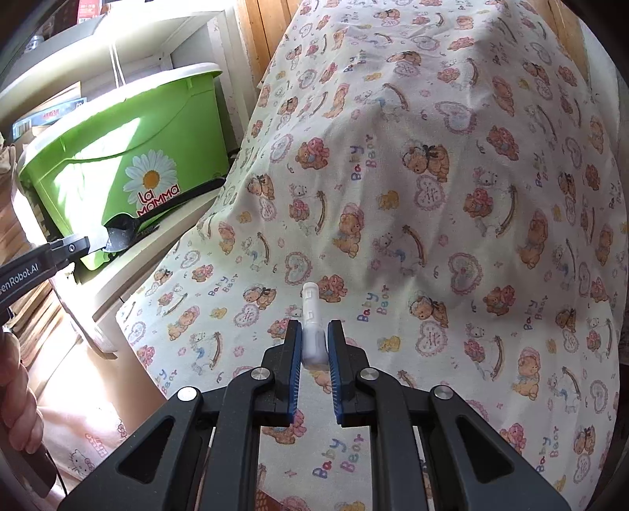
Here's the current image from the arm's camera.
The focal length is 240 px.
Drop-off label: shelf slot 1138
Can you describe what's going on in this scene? A black two-fingered gripper holds a small white cylindrical object in front of pale fabric printed with teddy bears and hearts. To the left, a bright green container with a daisy on it sits on a light-coloured shelf, and part of someone's hand is visible at the edge.
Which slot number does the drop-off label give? 1138
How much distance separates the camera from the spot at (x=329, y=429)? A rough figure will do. roughly 5 in
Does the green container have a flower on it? Yes, a daisy.
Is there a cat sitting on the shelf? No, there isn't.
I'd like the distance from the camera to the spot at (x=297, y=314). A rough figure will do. roughly 9 in
